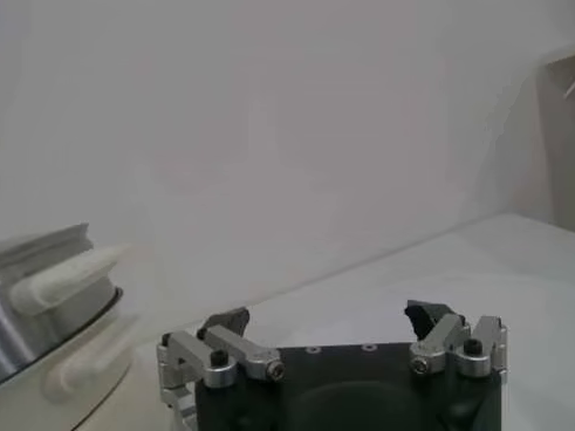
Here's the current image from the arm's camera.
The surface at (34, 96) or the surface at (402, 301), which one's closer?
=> surface at (402, 301)
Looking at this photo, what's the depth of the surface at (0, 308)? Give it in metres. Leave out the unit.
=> 0.262
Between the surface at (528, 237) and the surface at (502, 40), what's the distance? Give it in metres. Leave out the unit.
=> 0.291
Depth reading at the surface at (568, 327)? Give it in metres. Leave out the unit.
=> 0.295
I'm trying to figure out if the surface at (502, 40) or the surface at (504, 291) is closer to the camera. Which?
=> surface at (504, 291)
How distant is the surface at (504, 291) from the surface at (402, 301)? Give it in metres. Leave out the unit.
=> 0.111
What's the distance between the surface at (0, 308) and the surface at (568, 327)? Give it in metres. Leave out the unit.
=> 0.419
